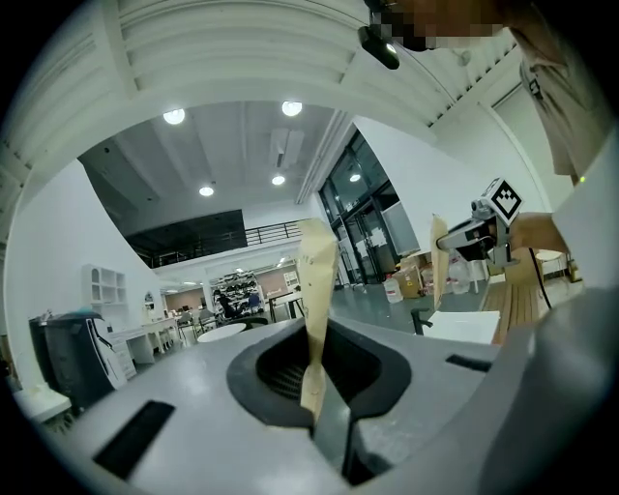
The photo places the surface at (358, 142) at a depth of 4.0 m.
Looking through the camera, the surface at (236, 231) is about 6.7 m away.
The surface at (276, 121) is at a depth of 4.0 m.
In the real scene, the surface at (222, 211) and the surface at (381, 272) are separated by 7.2 m, point to point.
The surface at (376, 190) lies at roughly 3.8 m from the camera.
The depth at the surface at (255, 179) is 6.4 m.
